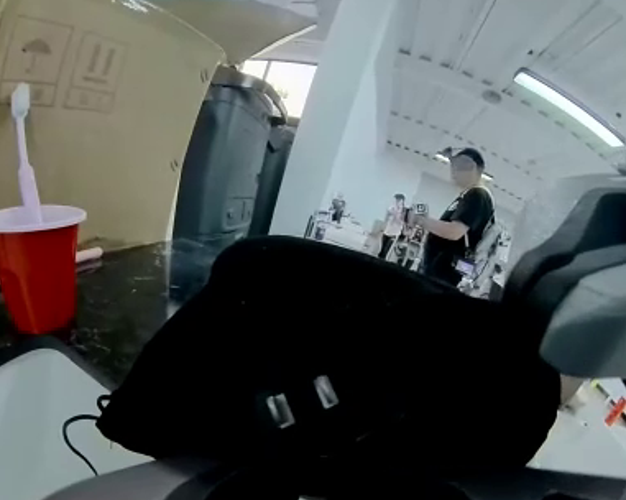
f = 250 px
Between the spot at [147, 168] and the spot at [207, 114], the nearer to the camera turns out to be the spot at [147, 168].
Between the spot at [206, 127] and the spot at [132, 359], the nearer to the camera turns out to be the spot at [132, 359].
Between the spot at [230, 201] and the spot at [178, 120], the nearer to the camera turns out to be the spot at [178, 120].
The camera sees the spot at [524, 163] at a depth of 318.7 cm.
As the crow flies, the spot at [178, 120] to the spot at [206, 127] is 57.1 cm.
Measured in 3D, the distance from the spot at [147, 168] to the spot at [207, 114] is 61.3 cm.
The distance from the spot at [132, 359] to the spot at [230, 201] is 87.6 cm.
